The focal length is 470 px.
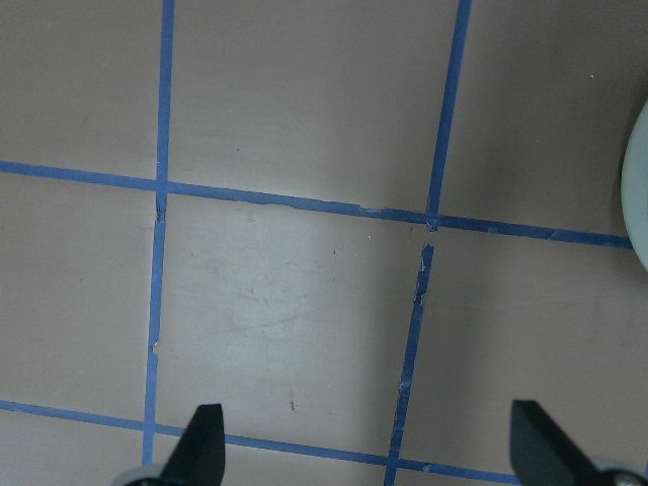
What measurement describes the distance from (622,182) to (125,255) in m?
0.423

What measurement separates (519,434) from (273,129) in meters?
0.320

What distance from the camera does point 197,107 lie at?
400 mm

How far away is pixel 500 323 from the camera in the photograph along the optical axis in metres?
0.420

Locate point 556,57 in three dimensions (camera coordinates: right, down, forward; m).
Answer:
(0.183, -0.150, 0.374)

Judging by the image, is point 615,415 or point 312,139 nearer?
point 312,139

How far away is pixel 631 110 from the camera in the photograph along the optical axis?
1.242 feet

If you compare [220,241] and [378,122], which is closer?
[378,122]

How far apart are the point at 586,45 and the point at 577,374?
0.282m

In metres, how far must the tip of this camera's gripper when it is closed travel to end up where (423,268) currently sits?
0.267

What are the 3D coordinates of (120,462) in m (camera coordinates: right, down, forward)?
(-0.207, 0.219, 0.472)

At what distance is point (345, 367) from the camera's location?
43.7 cm

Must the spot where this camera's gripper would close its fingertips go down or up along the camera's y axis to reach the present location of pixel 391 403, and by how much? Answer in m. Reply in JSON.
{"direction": "down", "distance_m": 0.092}

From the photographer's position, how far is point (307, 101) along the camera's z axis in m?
0.393

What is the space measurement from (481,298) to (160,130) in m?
0.317

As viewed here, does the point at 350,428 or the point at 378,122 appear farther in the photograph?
the point at 350,428

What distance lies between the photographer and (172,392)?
0.453 m

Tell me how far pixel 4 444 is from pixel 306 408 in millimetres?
315

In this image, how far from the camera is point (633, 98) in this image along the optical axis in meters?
0.377

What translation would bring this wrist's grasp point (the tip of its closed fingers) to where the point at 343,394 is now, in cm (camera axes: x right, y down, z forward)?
(0.4, 8.3, 28.2)

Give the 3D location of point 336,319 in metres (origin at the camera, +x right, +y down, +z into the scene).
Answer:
(0.009, 0.068, 0.428)

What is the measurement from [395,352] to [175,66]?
31.6 centimetres

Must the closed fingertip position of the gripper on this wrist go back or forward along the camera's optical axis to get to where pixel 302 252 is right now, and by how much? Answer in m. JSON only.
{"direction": "forward", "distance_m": 0.258}

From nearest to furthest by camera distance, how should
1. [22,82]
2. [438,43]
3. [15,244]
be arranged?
[438,43] → [22,82] → [15,244]

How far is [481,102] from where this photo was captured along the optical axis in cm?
38.5

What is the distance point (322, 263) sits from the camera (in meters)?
0.419

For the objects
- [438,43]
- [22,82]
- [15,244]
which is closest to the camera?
[438,43]
